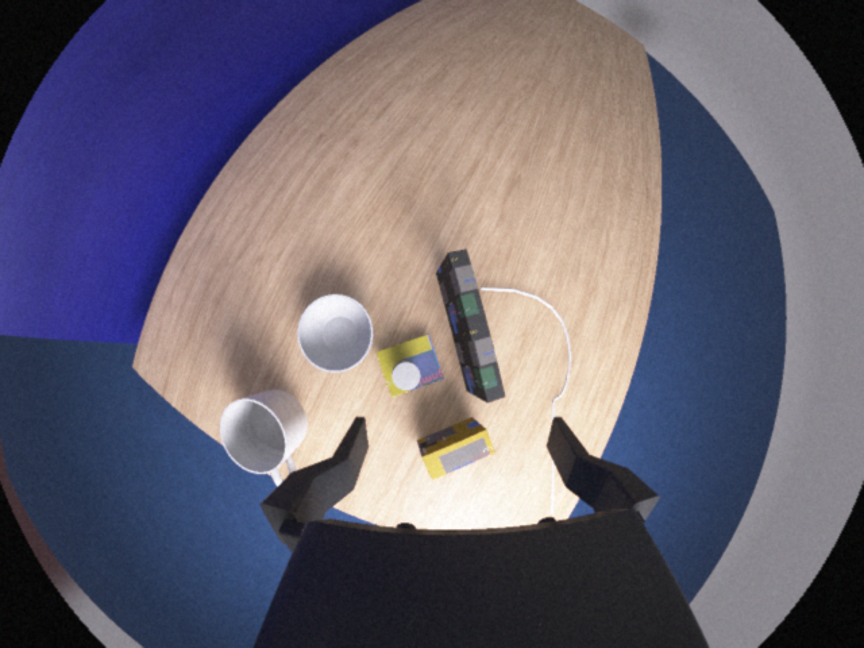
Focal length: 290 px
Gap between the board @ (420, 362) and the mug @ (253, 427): 11 cm
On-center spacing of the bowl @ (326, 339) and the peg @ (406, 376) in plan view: 9 cm
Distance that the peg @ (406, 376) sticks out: 5 cm
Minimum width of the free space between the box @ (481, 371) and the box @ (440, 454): 3 cm
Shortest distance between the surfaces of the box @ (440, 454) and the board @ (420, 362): 6 cm
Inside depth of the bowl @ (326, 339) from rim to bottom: 3 cm
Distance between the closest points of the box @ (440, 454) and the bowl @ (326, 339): 12 cm
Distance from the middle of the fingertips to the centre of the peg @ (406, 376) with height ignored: 2 cm
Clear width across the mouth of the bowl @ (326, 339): 8 cm
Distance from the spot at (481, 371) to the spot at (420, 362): 9 cm
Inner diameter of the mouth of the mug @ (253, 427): 8 cm
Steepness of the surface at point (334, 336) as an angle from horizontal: 0°
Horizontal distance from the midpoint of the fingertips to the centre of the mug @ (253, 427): 18 cm
